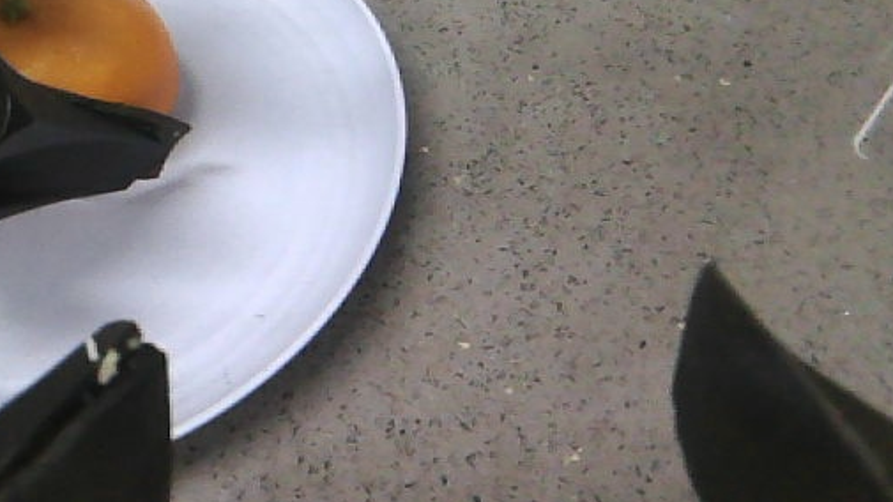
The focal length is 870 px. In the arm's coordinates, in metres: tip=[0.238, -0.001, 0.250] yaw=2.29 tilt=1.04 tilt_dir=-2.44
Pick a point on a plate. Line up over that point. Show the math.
Plate: at (230, 255)
Where the gripper would land: below the picture
Offset right in the picture ≈ -0.055 m
Offset up in the picture ≈ 0.098 m
Picture right, in the arm's axes = (cos(yaw), sin(yaw)) = (cos(2.29), sin(2.29)) = (-0.659, 0.752)
Picture up, in the arm's axes = (-sin(yaw), cos(yaw)) = (-0.752, -0.659)
Move = offset right * picture right + offset up * picture up = -0.055 * (-0.659, 0.752) + 0.098 * (-0.752, -0.659) = (-0.037, -0.106) m
Target = tip + move = (0.238, -0.001) + (-0.037, -0.106) = (0.201, -0.107) m
Length of the move = sqrt((-0.037)^2 + (-0.106)^2) = 0.112 m
Lined up before the move (within 0.02 m)? 0.112 >= 0.02, so no
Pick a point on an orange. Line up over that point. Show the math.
Orange: at (64, 22)
Where the gripper would land: below the picture
Offset right in the picture ≈ -0.099 m
Offset up in the picture ≈ 0.139 m
Picture right, in the arm's axes = (cos(yaw), sin(yaw)) = (cos(2.29), sin(2.29)) = (-0.659, 0.752)
Picture up, in the arm's axes = (-sin(yaw), cos(yaw)) = (-0.752, -0.659)
Move = offset right * picture right + offset up * picture up = -0.099 * (-0.659, 0.752) + 0.139 * (-0.752, -0.659) = (-0.039, -0.166) m
Target = tip + move = (0.238, -0.001) + (-0.039, -0.166) = (0.199, -0.167) m
Length of the move = sqrt((-0.039)^2 + (-0.166)^2) = 0.171 m
Lined up before the move (within 0.02 m)? 0.171 >= 0.02, so no
